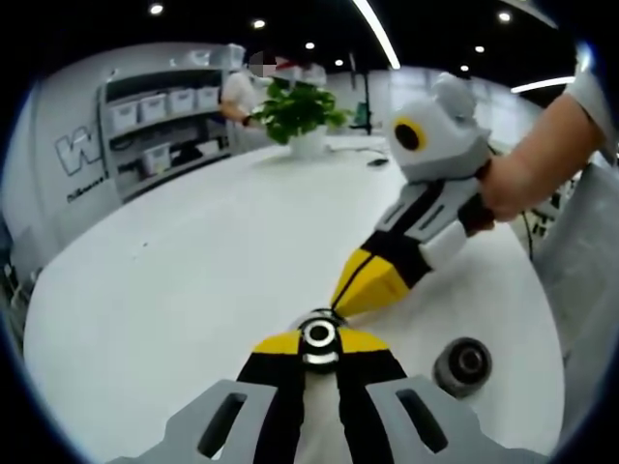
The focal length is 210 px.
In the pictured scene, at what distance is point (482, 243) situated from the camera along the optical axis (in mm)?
215

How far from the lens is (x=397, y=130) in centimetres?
13.2

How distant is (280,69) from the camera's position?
2.65 m

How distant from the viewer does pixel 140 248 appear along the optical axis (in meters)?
0.27

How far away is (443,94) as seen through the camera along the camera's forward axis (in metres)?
0.10

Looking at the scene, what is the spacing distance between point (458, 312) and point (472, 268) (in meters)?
0.07

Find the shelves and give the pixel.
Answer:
(160, 125)

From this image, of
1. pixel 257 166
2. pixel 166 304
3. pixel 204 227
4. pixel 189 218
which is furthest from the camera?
pixel 257 166

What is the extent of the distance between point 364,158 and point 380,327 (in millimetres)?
679

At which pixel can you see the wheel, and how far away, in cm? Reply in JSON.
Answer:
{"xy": [320, 336], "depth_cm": 12.7}

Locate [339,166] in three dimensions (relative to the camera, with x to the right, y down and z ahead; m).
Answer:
(0.073, -0.215, 0.590)

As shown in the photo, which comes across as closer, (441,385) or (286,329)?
(441,385)

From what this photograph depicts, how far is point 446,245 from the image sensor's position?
0.342ft

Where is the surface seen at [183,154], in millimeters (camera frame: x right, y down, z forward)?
(-1468, -931, 1799)

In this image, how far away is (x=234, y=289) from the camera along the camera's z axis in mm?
187

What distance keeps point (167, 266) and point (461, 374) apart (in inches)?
12.70

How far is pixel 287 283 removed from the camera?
7.52 inches

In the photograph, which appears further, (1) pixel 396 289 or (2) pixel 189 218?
(2) pixel 189 218

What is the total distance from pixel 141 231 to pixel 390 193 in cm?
52.8
